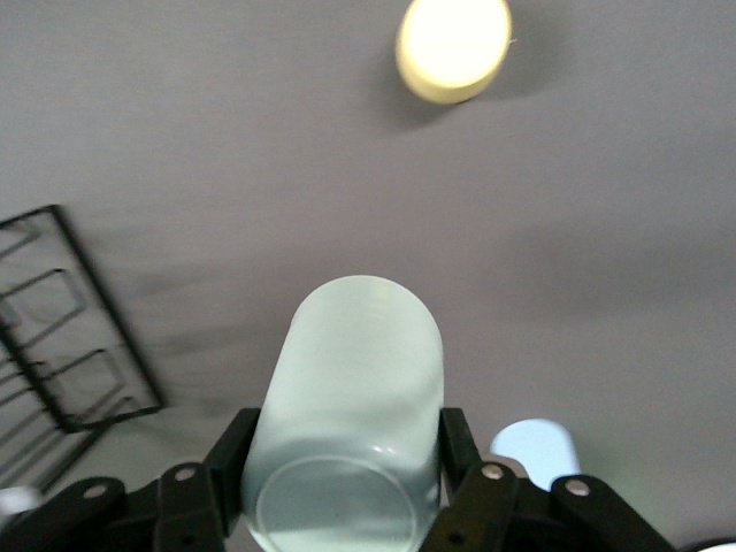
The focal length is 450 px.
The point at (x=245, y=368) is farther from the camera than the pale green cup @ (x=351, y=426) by 31.6 centimeters.
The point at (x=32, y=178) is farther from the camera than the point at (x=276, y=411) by 24.9 centimeters.
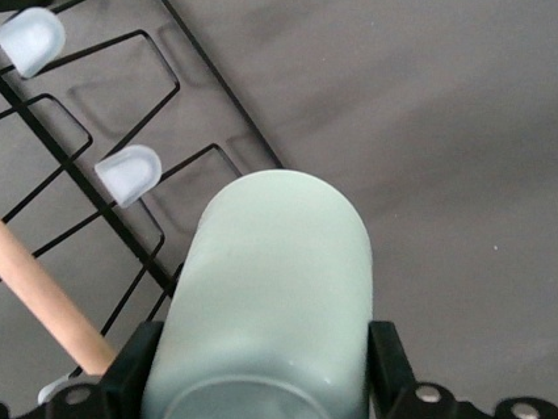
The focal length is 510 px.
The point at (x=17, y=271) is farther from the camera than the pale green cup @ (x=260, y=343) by 7.5 centimeters.
